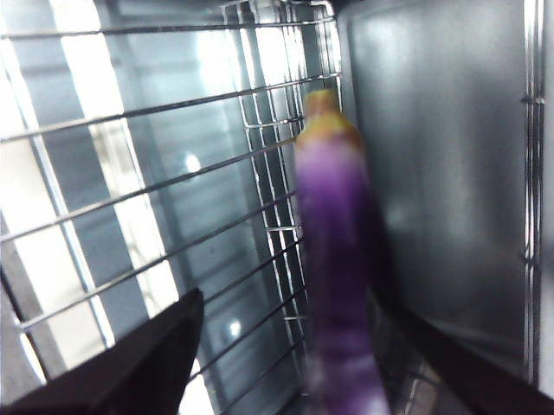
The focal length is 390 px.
Estimate the left/right move needed to align the gripper with the eggplant at (x=338, y=260). In mm, please. right by 25
